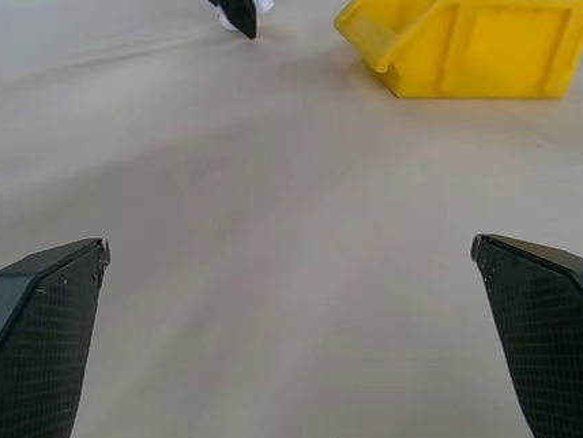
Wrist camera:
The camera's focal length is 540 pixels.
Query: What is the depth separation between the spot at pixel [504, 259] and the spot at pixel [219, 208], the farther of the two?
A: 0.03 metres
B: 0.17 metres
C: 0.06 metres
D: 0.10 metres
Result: B
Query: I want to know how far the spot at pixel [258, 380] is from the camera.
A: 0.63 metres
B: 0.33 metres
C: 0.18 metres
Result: C
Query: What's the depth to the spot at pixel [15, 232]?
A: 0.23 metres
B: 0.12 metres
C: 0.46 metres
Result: A
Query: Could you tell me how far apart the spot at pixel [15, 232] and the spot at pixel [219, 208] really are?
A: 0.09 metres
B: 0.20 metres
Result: A
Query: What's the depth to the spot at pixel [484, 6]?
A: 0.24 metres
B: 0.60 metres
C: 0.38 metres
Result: C
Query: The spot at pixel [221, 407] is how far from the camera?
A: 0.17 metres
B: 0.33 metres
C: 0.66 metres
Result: A
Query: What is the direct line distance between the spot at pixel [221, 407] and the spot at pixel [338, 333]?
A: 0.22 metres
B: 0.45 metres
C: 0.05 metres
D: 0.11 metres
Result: C
